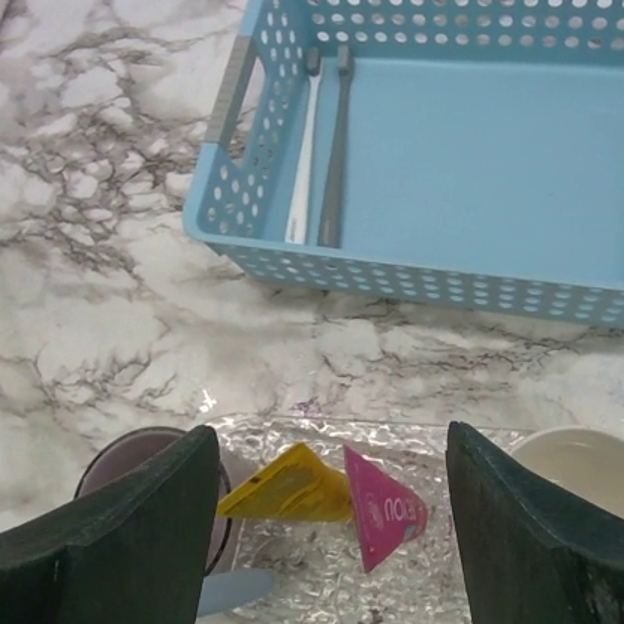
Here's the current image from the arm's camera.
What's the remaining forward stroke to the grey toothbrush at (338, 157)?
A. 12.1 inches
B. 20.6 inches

A

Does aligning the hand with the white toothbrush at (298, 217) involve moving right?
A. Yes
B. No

B

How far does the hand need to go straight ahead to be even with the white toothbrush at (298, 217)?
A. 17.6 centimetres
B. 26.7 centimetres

B

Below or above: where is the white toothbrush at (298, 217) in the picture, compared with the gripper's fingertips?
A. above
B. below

A

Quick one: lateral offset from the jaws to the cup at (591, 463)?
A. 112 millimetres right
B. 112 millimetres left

A

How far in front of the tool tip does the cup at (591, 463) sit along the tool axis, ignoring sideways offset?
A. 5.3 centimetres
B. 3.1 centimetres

A

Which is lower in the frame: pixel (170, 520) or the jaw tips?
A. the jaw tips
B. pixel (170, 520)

B

